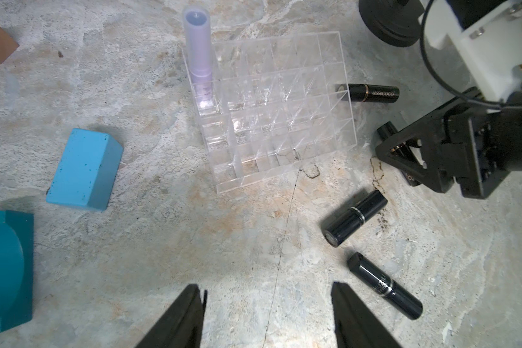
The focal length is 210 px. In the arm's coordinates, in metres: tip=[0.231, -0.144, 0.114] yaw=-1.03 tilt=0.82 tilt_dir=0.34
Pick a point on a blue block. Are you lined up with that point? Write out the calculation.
Blue block: pixel (84, 178)
Where the gripper would land, going straight down: (242, 272)
Error right in the image ≈ -0.126 m
Error up in the image ≈ 0.066 m
Image right, in the arm's axes = (cos(yaw), sin(yaw)) = (cos(-1.03), sin(-1.03)) = (0.515, -0.857)
Image up, in the arm's axes = (-sin(yaw), cos(yaw)) = (0.857, 0.515)
Move = error right * image right + error up * image up = -0.126 * (0.515, -0.857) + 0.066 * (0.857, 0.515) = (-0.008, 0.142) m
New position = tip + move = (0.231, -0.144) + (-0.008, 0.142) = (0.223, -0.002) m
Length of the move = sqrt((-0.008)^2 + 0.142^2) = 0.142 m
Lined up (within 0.02 m)? 0.142 >= 0.02, so no
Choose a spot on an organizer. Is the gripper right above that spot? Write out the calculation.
Organizer: pixel (276, 118)
Where the gripper would land, going straight down: (242, 272)
Error right in the image ≈ 0.032 m
Error up in the image ≈ 0.151 m
Image right, in the arm's axes = (cos(yaw), sin(yaw)) = (cos(-1.03), sin(-1.03)) = (0.515, -0.857)
Image up, in the arm's axes = (-sin(yaw), cos(yaw)) = (0.857, 0.515)
Move = error right * image right + error up * image up = 0.032 * (0.515, -0.857) + 0.151 * (0.857, 0.515) = (0.146, 0.050) m
New position = tip + move = (0.231, -0.144) + (0.146, 0.050) = (0.377, -0.094) m
Length of the move = sqrt(0.146^2 + 0.050^2) = 0.154 m
Lined up (within 0.02 m)? 0.154 >= 0.02, so no
